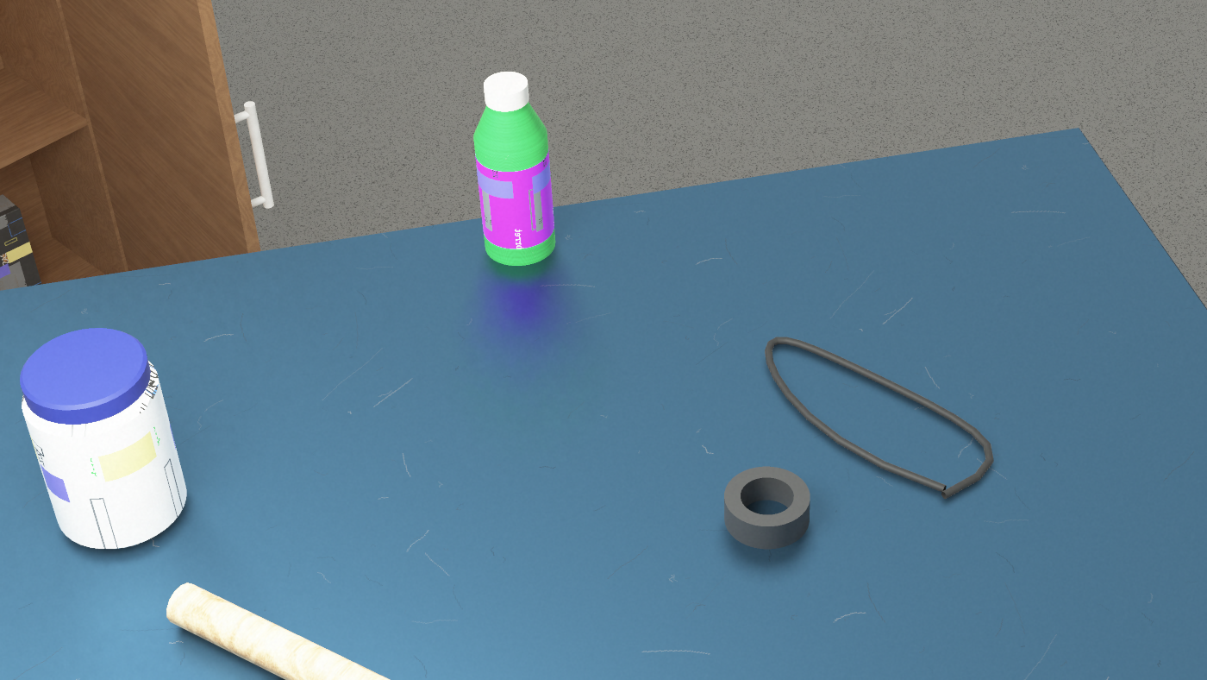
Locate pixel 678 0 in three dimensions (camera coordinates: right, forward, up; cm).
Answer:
(13.5, 347.1, 60.8)

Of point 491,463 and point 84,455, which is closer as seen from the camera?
point 84,455

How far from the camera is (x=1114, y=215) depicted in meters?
1.392

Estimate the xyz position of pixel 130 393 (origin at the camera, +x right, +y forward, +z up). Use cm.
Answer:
(-27.3, 111.7, -3.1)

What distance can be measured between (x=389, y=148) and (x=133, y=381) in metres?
2.056

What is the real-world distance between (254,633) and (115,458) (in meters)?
0.137

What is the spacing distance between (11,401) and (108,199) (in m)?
1.104

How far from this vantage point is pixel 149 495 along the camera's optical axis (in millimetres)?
1158

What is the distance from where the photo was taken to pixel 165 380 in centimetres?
129.9

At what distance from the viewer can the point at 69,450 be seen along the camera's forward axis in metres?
1.119

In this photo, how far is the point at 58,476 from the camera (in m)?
1.139

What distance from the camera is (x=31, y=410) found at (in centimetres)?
112.0

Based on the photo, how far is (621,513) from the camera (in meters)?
1.182

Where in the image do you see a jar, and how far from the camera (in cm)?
[103, 437], 111.6 cm

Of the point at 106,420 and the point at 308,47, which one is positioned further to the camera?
the point at 308,47

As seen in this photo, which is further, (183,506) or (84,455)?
(183,506)

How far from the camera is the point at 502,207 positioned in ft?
4.422

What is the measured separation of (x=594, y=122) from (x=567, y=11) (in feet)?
1.204
